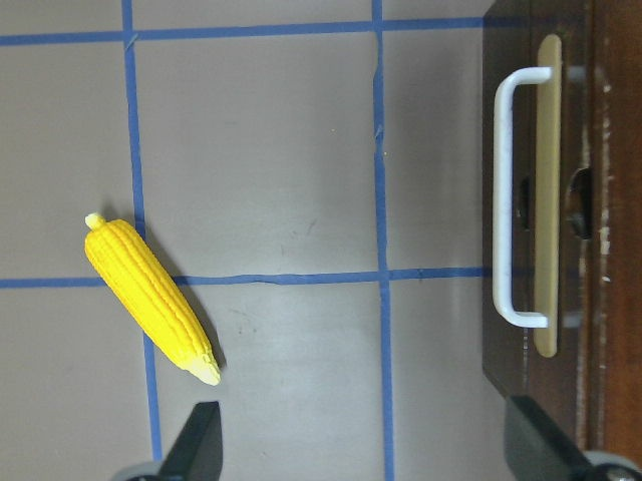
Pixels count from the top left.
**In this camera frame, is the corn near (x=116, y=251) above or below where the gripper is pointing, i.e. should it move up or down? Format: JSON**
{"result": "up"}

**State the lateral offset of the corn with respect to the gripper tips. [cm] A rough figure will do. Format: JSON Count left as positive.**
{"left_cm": 20}

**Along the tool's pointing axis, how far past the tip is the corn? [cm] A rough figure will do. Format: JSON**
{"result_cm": 27}

